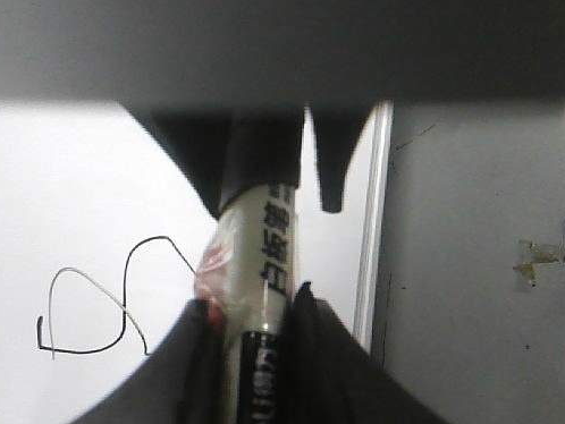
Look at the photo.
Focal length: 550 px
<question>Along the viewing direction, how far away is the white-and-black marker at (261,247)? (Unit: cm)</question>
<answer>12.0 cm.</answer>
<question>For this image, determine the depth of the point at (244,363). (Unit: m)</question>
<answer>0.105 m.</answer>
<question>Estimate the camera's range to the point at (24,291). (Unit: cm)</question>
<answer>31.8 cm.</answer>
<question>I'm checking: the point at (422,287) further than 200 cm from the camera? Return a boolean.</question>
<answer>False</answer>
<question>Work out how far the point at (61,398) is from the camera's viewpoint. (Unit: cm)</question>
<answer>31.9 cm.</answer>
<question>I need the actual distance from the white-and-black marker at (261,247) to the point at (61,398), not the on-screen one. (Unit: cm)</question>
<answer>25.4 cm.</answer>
